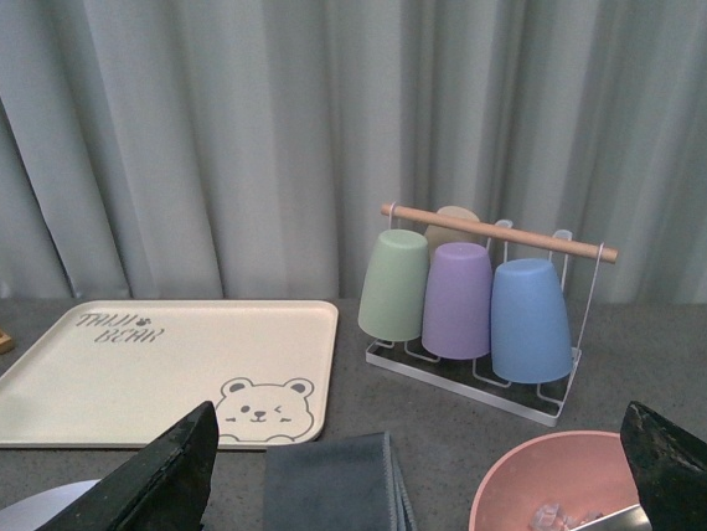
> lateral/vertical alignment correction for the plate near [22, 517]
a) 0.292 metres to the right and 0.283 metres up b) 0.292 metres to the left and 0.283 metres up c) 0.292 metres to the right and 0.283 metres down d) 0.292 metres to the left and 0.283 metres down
d) 0.292 metres to the left and 0.283 metres down
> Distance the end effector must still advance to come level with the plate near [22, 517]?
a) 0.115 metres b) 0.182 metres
b) 0.182 metres
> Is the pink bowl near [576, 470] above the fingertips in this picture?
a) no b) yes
a) no
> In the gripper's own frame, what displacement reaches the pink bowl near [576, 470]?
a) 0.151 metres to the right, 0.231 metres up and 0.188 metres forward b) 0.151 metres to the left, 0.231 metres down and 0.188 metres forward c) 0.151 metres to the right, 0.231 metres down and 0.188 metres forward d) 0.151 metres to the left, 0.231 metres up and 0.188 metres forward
c) 0.151 metres to the right, 0.231 metres down and 0.188 metres forward
